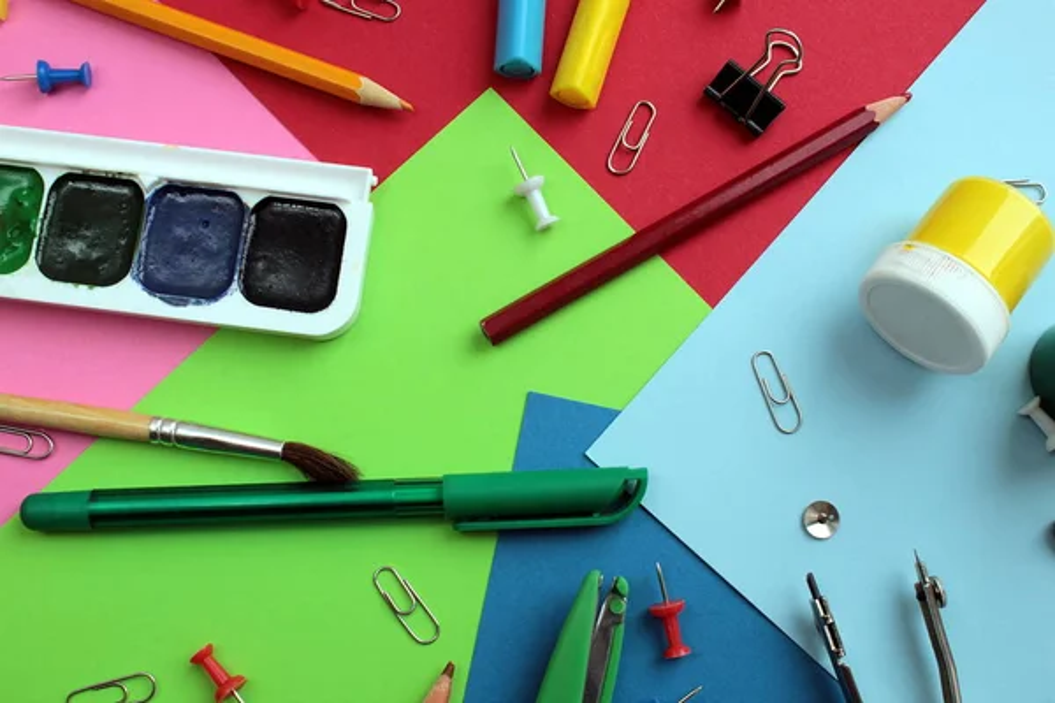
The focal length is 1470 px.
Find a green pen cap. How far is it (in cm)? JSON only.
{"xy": [542, 498], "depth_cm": 33.7}
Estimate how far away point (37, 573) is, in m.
0.35
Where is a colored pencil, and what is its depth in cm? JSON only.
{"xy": [688, 220], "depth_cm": 34.9}
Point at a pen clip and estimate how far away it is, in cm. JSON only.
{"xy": [568, 521], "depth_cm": 34.1}
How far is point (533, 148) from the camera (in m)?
0.36
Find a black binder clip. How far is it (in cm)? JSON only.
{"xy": [753, 92], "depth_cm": 35.5}
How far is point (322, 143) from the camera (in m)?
0.36
